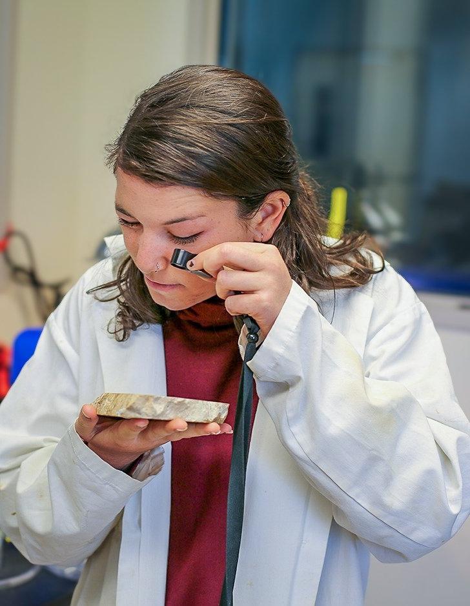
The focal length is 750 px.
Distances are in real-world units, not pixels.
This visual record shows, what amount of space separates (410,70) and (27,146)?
3.93 ft

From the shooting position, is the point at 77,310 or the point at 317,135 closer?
the point at 77,310

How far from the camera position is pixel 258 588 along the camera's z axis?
3.25 feet

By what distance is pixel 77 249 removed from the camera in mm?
2555

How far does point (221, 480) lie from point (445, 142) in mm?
1459

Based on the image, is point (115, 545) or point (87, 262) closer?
point (115, 545)

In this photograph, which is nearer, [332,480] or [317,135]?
[332,480]

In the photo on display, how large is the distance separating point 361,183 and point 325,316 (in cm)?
133

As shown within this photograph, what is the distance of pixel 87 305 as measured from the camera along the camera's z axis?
3.78 ft

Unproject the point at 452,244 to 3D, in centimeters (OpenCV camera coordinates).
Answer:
(63, -17, 215)

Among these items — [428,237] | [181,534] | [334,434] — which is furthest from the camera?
[428,237]

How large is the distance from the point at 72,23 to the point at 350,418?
1.99m

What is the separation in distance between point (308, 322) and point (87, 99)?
1.86m

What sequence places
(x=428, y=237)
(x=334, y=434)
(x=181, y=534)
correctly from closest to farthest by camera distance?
(x=334, y=434) < (x=181, y=534) < (x=428, y=237)

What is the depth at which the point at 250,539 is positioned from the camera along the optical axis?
1.00 m

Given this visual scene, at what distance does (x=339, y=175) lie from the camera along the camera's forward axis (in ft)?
7.68

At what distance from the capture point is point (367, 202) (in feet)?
7.54

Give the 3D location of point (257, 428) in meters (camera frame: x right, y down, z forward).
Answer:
(0.03, 0.17, 1.03)

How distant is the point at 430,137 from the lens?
218 cm

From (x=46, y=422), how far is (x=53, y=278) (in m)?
1.46

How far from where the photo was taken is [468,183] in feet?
6.98

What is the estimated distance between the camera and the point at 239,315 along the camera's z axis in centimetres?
92

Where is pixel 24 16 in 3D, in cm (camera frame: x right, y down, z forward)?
(-64, -88, 229)
